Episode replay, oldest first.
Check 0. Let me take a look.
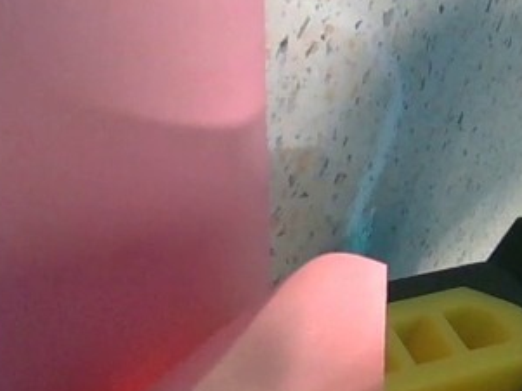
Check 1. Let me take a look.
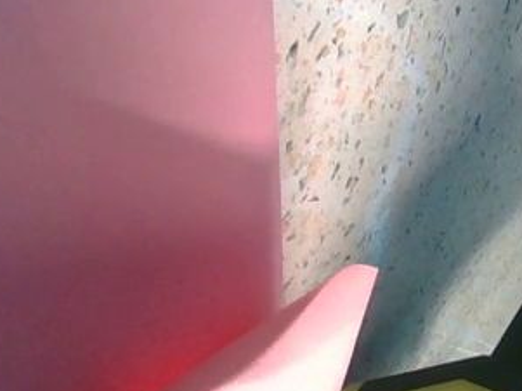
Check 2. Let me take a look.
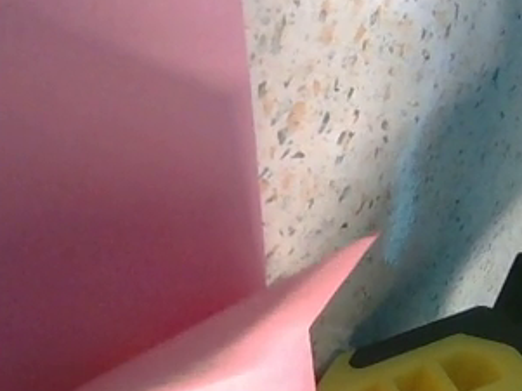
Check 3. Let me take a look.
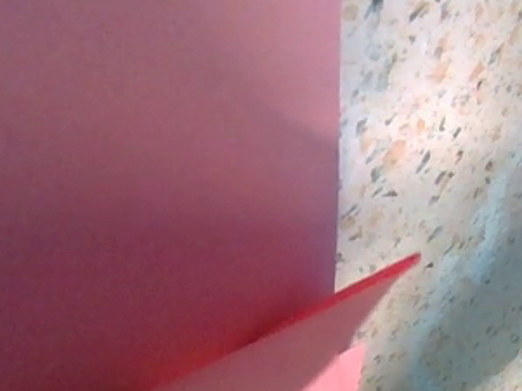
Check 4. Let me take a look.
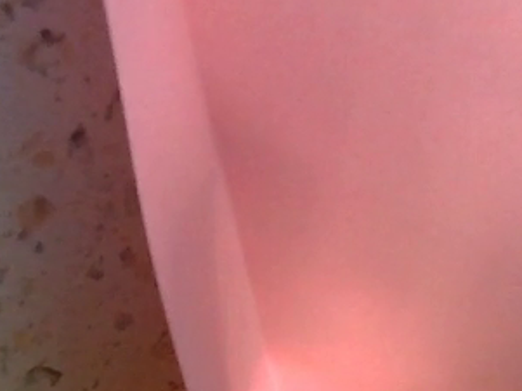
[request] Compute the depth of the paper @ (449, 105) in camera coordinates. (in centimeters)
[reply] 7.6
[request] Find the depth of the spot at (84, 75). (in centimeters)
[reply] 7.0
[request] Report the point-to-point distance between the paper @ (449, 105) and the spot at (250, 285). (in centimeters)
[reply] 3.5
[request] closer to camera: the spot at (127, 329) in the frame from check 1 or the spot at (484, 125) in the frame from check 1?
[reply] spot at (127, 329) in the frame from check 1
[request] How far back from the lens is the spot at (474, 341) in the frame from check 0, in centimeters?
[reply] 13.2
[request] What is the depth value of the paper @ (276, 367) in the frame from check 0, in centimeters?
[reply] 9.6
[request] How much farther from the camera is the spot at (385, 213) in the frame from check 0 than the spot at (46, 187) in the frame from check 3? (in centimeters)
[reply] 10.8
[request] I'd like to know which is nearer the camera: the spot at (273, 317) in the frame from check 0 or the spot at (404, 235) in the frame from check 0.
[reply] spot at (273, 317) in the frame from check 0
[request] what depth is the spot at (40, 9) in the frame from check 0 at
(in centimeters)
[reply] 5.9
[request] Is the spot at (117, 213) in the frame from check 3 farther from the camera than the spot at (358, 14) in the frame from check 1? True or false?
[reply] False
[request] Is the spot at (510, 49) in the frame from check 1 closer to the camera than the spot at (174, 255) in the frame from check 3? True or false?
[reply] False
